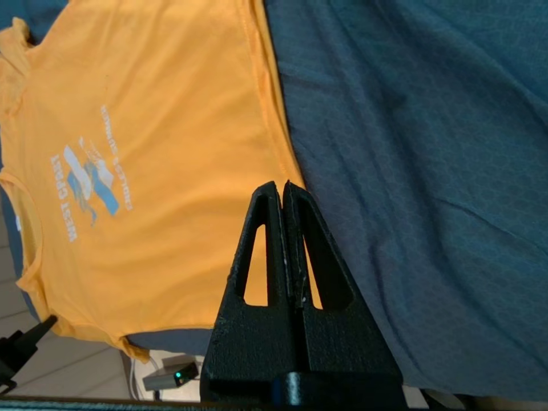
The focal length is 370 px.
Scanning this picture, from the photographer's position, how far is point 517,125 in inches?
8.27

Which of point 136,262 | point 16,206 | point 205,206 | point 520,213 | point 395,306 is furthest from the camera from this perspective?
point 16,206

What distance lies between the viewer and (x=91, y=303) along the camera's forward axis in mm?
516

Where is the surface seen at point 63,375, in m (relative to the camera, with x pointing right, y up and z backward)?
(-0.786, -0.637, -1.320)

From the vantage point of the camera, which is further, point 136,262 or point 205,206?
point 136,262

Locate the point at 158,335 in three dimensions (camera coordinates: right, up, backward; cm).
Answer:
(-15.1, -17.1, -47.4)

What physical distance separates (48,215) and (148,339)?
0.834 feet

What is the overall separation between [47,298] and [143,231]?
1.055 ft

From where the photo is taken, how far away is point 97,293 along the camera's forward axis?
498mm

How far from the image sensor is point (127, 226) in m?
0.431

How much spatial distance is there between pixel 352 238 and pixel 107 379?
5.068ft

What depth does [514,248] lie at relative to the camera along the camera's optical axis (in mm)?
220

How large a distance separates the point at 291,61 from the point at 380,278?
171mm

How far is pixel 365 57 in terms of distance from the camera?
0.802 ft

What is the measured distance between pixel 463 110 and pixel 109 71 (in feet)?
1.234

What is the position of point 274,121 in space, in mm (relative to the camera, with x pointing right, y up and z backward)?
(0, 63, -275)

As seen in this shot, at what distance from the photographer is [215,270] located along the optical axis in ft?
1.152

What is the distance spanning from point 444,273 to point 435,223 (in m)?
0.032

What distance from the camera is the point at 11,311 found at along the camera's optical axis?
1.261 metres

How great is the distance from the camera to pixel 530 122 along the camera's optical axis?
0.676ft

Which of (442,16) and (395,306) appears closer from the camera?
(442,16)

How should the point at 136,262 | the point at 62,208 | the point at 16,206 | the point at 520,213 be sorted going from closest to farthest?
the point at 520,213 < the point at 136,262 < the point at 62,208 < the point at 16,206

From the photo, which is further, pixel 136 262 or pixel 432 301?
pixel 136 262
